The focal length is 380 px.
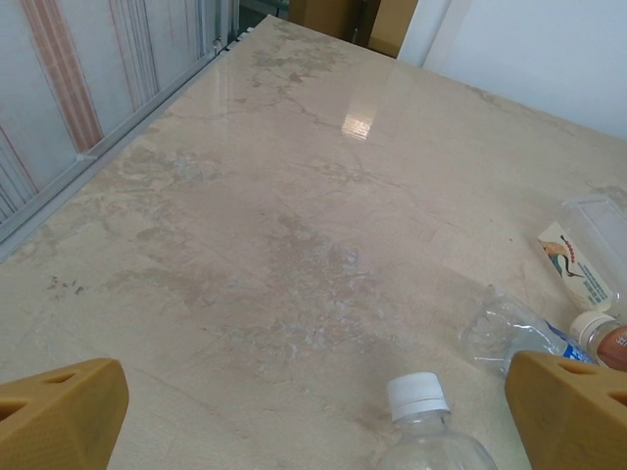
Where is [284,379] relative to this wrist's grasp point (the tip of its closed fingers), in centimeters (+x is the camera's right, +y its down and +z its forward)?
(-1.6, 5.8, 14.7)

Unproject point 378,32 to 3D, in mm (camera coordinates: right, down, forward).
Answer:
(97, -280, 531)

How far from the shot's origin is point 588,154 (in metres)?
0.466

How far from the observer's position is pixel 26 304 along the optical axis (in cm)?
23.9

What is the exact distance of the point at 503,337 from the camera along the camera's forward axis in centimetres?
25.5

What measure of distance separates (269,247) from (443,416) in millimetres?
165

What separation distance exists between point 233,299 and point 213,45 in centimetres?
39.5

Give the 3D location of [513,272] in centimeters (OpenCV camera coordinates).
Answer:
(17.7, 3.5, 32.8)

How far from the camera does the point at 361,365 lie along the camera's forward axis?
254 mm

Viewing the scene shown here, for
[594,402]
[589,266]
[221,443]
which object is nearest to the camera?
[594,402]

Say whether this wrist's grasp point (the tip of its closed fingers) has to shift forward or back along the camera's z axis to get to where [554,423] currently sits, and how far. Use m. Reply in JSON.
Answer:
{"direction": "back", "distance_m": 0.021}

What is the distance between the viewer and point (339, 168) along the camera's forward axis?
0.368m

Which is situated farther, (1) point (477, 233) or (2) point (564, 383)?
(1) point (477, 233)

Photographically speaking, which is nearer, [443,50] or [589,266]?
[589,266]

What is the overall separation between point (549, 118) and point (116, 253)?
53.7cm

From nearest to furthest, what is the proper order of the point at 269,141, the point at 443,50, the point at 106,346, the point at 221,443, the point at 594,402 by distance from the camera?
the point at 594,402
the point at 221,443
the point at 106,346
the point at 269,141
the point at 443,50

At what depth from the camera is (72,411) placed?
0.257 feet

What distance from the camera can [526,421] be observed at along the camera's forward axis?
0.083 meters

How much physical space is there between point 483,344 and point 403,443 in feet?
0.307

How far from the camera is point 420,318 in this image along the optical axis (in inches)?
11.19

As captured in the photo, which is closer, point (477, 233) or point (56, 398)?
point (56, 398)

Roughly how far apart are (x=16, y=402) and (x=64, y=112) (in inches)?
13.69

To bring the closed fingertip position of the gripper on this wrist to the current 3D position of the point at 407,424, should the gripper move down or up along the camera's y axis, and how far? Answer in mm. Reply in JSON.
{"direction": "down", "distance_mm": 70}

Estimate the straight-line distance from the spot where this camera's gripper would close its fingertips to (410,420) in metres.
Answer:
0.140

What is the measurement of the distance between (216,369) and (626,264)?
29.9cm

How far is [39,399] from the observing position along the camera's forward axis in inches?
2.86

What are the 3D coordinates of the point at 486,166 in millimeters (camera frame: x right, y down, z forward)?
(192, -71, 412)
